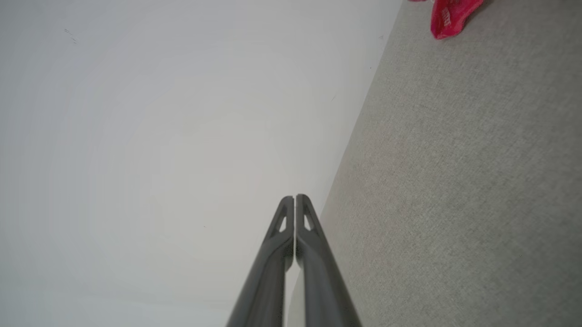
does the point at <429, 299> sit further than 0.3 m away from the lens No
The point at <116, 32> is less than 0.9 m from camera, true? Yes
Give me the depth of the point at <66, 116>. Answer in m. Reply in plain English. Estimated at 0.496 m.
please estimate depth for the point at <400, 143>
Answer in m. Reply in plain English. Looks like 0.235 m.
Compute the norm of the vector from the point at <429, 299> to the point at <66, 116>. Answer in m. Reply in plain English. approx 0.744 m
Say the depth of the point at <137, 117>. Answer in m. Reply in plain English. Somewhere near 0.540 m.
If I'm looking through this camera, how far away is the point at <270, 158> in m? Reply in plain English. Somewhere near 0.646 m.
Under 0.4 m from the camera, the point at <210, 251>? No
